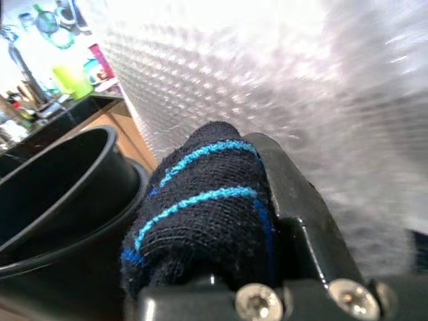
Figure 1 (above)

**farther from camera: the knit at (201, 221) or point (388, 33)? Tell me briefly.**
The more distant is point (388, 33).

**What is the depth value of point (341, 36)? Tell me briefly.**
That's 8 cm.

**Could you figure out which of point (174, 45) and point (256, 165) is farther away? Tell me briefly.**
Probably point (174, 45).

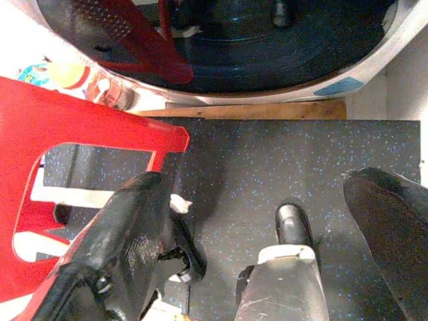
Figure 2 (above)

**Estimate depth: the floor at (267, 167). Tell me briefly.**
It's 62 cm away.

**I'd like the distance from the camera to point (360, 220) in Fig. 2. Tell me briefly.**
Depth: 9 cm.

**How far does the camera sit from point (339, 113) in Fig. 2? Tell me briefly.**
65 cm.

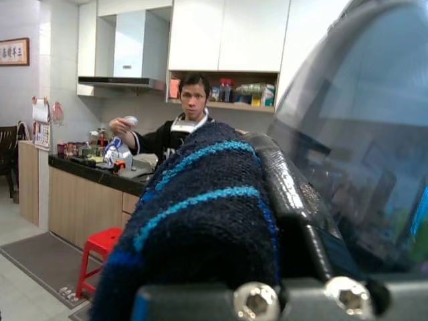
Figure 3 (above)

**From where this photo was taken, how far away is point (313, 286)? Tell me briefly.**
About 6 cm.

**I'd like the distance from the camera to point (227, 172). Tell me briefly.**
Its depth is about 7 cm.

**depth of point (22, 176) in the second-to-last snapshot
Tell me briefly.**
Estimated at 32 cm.

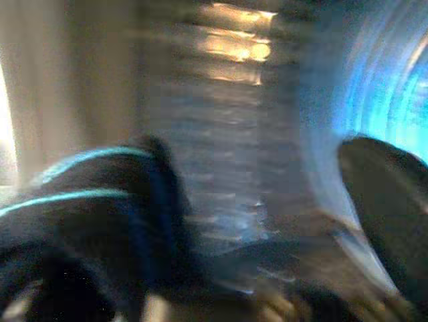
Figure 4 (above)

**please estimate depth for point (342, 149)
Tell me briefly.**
10 cm, roughly.

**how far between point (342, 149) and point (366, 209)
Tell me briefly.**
They're about 2 cm apart.

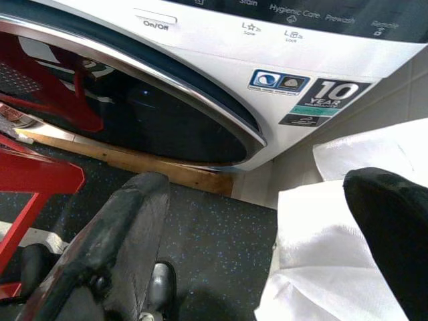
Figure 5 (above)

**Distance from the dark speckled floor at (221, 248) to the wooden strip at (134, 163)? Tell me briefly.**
32 cm or so.

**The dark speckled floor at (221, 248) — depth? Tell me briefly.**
About 65 cm from the camera.

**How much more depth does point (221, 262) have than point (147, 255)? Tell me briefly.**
Just about 57 cm.

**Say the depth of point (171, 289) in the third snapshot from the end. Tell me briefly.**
Close to 6 cm.

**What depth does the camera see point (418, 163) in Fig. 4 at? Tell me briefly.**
About 7 cm.

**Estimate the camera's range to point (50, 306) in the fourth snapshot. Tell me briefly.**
Roughly 5 cm.

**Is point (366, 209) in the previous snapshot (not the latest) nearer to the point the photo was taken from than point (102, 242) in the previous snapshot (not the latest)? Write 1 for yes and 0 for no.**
0

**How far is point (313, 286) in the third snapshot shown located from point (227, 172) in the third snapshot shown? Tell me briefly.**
My estimate is 3 cm.

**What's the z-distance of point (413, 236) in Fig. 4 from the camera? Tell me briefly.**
7 cm.

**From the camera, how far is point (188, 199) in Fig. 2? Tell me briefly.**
It's about 67 cm away.

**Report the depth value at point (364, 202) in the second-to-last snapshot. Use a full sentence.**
The camera is 9 cm from point (364, 202) in the second-to-last snapshot.

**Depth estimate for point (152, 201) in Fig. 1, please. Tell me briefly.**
I'd estimate 6 cm.

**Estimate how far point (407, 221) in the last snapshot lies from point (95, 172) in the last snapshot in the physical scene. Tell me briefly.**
I'd say 69 cm.

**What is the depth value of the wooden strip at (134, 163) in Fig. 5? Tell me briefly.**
The depth is 73 cm.

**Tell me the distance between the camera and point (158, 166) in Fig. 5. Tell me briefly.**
Maybe 73 cm.

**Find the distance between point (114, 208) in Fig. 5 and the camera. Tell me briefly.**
It's 7 cm away.

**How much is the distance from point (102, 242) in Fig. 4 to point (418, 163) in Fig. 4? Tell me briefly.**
8 cm or so.

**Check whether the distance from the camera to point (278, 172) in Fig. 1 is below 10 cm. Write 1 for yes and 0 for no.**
1

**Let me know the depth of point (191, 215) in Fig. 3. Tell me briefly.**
7 cm.

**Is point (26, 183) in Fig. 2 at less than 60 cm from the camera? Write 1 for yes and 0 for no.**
1

